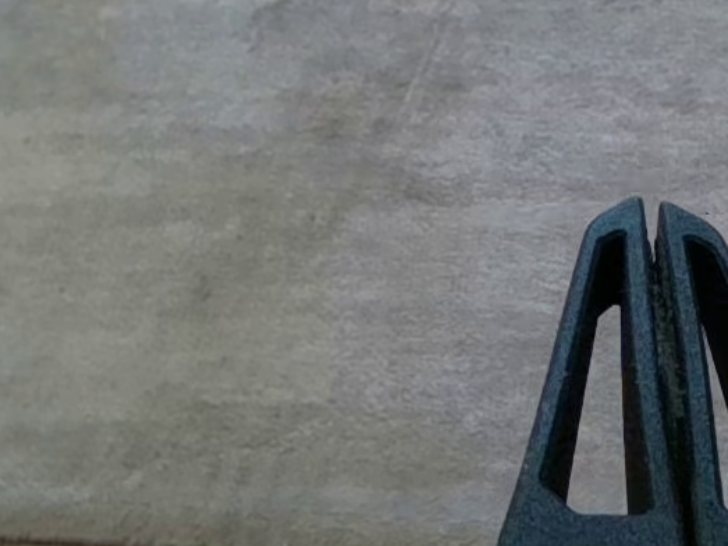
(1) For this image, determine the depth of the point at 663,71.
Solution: 84 centimeters.
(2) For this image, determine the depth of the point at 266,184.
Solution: 87 centimeters.
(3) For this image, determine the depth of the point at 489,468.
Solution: 71 centimeters.
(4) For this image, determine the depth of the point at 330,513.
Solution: 73 centimeters.
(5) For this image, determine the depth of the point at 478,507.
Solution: 70 centimeters.
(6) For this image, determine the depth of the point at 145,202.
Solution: 89 centimeters.
